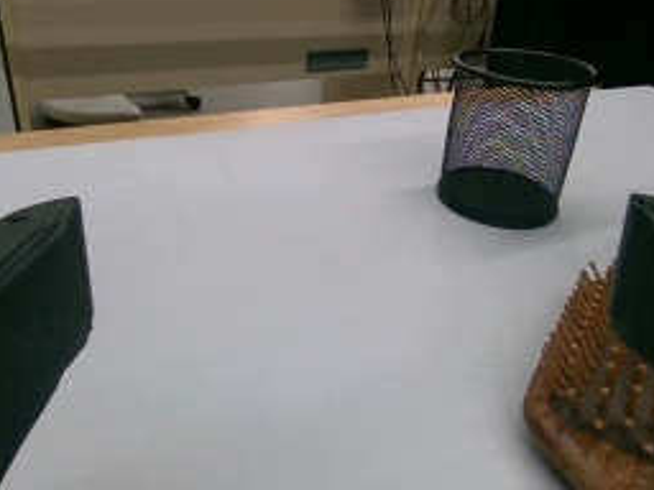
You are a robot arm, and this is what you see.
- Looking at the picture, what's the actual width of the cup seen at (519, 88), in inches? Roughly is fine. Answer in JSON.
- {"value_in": 3}
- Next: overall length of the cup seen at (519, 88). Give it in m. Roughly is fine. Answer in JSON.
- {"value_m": 0.12}
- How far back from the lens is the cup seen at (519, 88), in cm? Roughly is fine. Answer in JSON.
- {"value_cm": 33}
